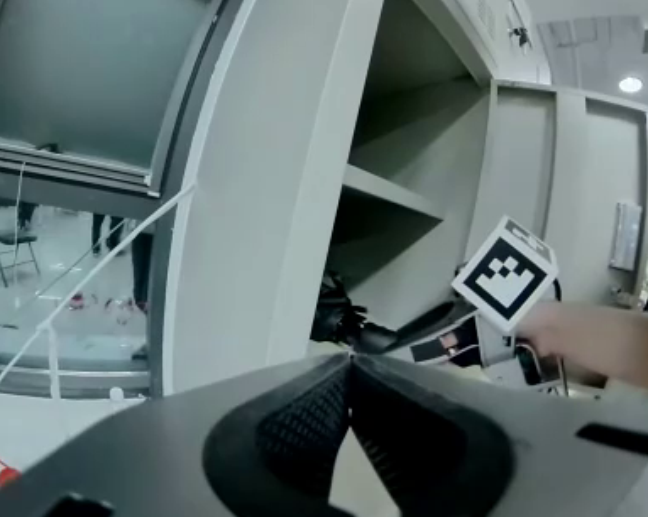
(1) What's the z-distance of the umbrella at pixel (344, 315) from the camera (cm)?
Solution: Approximately 31.4 centimetres
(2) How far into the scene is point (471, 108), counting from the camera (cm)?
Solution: Approximately 32.2 centimetres
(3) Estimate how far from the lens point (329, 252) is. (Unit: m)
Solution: Approximately 0.585 metres
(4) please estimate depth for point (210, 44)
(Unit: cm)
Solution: Approximately 57.5 centimetres
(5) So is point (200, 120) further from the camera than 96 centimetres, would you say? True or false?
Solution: False
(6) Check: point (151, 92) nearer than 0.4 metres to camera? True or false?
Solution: False
